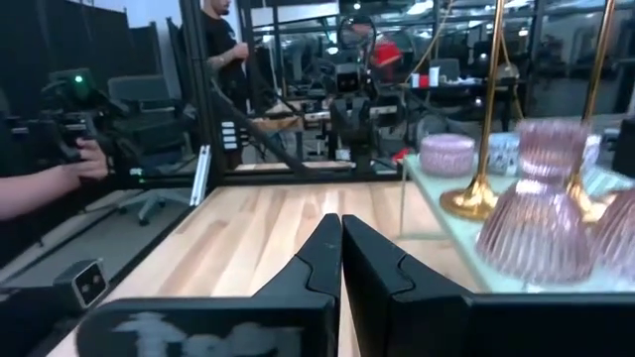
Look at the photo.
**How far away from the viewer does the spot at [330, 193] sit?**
Seen from the camera, the spot at [330, 193] lies at a depth of 70 cm.

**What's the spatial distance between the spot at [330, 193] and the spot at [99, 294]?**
The Euclidean distance from the spot at [330, 193] to the spot at [99, 294] measures 44 cm.

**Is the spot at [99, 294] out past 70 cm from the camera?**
Nope.

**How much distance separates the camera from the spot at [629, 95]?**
The z-distance from the camera to the spot at [629, 95] is 378 cm.

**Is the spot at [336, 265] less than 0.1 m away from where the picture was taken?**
Yep.

